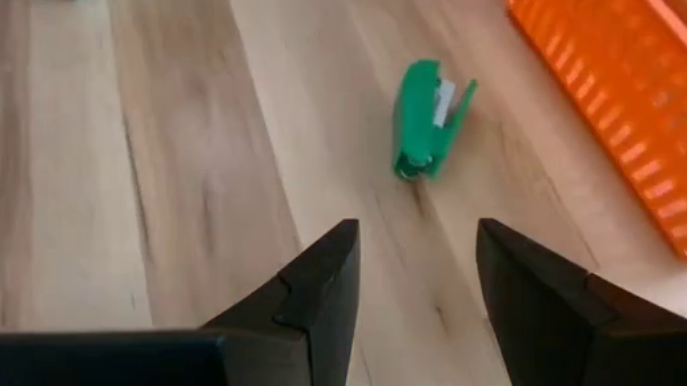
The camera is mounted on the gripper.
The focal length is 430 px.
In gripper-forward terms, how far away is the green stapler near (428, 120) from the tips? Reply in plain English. The gripper's remaining advance to be level with the green stapler near (428, 120) is 3.7 cm.
